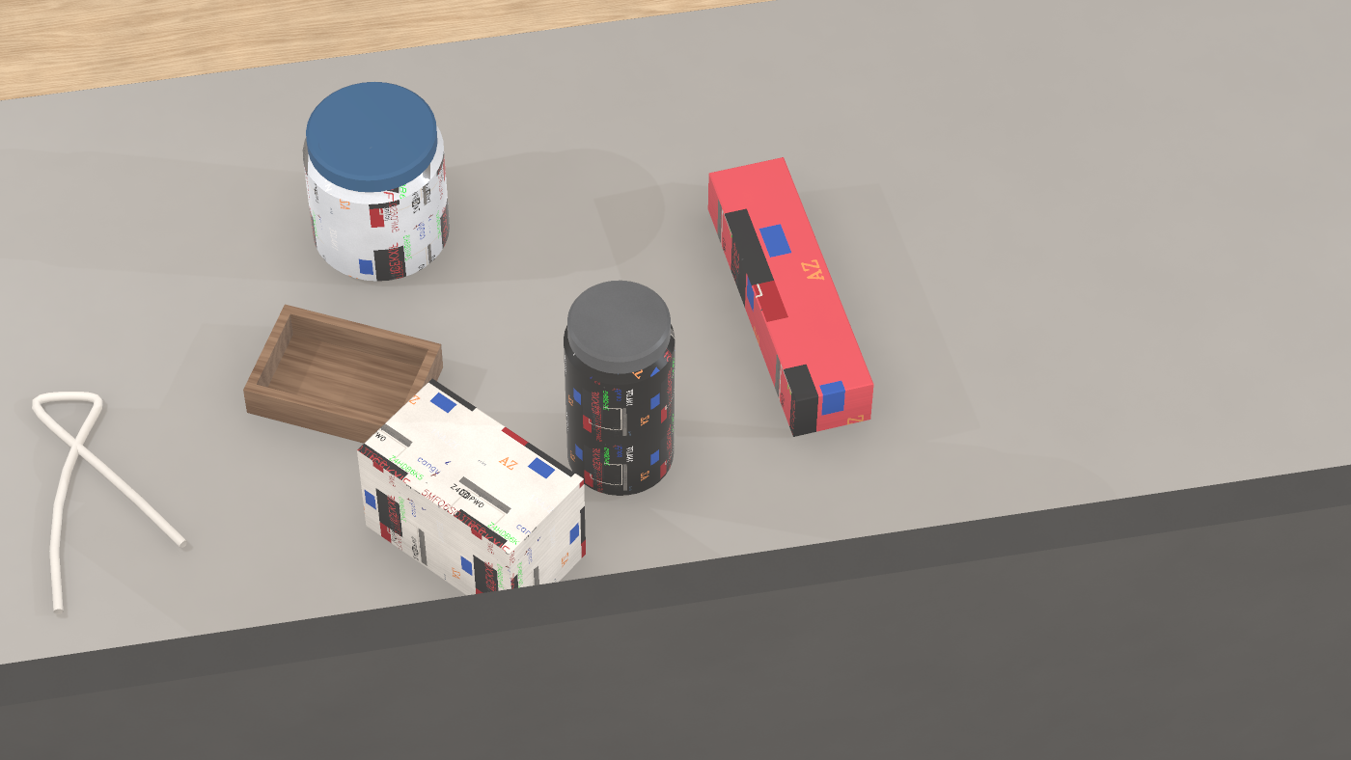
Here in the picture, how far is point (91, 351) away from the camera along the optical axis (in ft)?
6.749

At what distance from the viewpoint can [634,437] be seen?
194.2cm

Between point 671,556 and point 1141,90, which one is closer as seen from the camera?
point 671,556

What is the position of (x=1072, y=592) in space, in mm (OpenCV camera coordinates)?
(170, 91, 1432)

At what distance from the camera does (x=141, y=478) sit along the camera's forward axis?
2000 mm

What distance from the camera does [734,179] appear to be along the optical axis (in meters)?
2.094

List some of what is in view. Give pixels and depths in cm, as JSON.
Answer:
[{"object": "box", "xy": [471, 496], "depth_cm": 189.9}]

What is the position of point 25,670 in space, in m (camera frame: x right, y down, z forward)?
(-0.265, 0.119, 1.362)

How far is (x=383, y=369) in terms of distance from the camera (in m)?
2.046

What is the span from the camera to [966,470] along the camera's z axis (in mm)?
2008

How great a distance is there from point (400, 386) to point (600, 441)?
0.518ft

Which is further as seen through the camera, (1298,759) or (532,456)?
(532,456)

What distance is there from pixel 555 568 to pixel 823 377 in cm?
20.3

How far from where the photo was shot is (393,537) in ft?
6.449

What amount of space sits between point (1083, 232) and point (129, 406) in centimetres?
60.6

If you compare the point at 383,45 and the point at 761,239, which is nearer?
the point at 761,239

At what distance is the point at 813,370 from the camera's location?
2.005m

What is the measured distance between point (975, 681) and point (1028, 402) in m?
0.580
